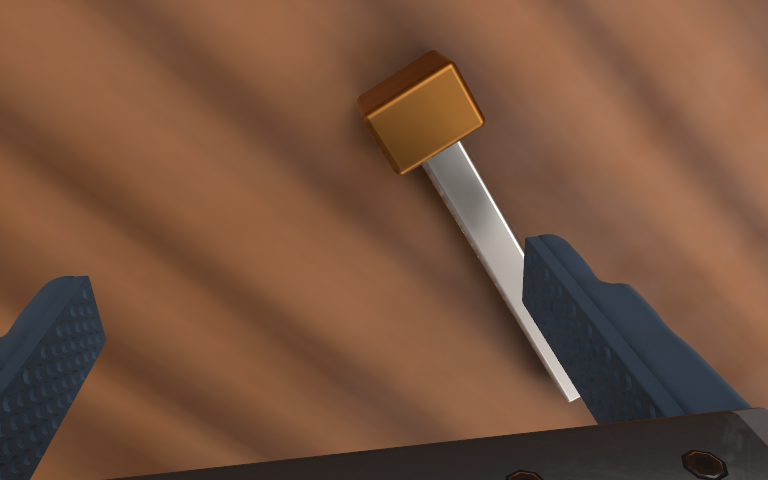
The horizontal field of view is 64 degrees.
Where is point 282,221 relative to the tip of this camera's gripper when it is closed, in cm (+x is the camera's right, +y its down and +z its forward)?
(-1.5, -1.9, 3.5)

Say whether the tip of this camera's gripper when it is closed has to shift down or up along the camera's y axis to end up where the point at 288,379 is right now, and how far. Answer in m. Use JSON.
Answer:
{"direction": "down", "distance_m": 0.037}

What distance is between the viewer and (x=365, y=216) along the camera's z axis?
0.200m

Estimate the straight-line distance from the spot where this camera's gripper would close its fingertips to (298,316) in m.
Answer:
0.052

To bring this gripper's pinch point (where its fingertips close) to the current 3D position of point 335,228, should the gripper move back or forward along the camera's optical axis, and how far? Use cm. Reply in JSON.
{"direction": "forward", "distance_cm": 3.8}

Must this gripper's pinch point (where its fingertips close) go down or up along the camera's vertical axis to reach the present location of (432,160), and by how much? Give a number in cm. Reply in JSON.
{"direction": "up", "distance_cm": 3.6}

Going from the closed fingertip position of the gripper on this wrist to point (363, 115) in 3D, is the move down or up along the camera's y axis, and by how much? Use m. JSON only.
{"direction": "up", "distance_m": 0.045}

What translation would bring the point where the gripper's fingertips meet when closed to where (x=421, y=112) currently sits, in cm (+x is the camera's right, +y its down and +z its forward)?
(2.7, -4.6, -0.2)

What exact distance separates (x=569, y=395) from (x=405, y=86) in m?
0.126

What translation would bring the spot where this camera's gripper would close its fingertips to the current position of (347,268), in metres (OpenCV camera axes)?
(0.006, -0.003, 0.044)

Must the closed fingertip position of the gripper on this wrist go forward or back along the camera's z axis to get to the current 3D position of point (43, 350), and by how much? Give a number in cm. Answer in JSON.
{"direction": "back", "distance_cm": 3.6}

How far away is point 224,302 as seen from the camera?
0.207 metres

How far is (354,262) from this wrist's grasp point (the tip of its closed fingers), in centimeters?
4.4

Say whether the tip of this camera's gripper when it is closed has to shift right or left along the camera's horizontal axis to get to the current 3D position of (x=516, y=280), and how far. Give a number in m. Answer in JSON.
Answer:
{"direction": "right", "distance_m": 0.060}

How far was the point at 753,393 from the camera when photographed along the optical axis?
0.245 m

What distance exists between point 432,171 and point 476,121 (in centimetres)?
2.4

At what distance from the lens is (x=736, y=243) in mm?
217

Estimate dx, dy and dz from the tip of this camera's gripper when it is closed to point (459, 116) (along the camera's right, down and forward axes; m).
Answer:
(0.037, -0.045, -0.001)

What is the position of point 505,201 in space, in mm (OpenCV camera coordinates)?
(40, -13, 202)
